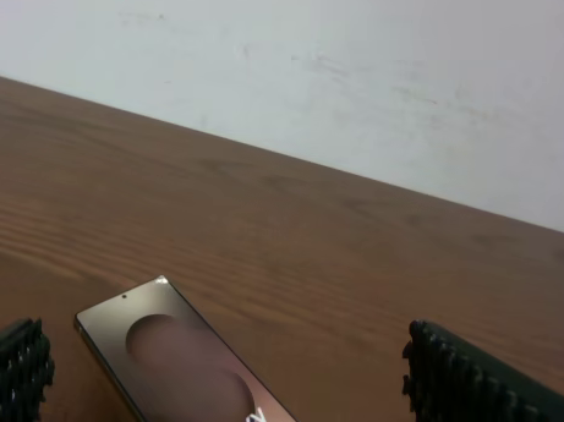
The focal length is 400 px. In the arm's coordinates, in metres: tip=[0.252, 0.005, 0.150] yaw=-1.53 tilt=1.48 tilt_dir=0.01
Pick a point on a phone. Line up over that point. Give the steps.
Phone: pixel (185, 381)
Going straight down, the gripper lands: below the image
Offset right in the image ≈ 0.009 m
Offset up in the image ≈ 0.092 m
Image right, in the arm's axes = (cos(yaw), sin(yaw)) = (cos(-1.53), sin(-1.53)) = (0.041, -0.999)
Image up, in the arm's axes = (-sin(yaw), cos(yaw)) = (0.999, 0.041)
Move = offset right · image right + offset up · image up = 0.009 · (0.041, -0.999) + 0.092 · (0.999, 0.041) = (0.092, -0.005) m
Target = tip + move = (0.252, 0.005) + (0.092, -0.005) = (0.344, 0.000) m
Distance to move = √(0.092² + (-0.005)²) = 0.092 m
Lined up already (within 0.02 m)? 0.092 ≥ 0.02, so no
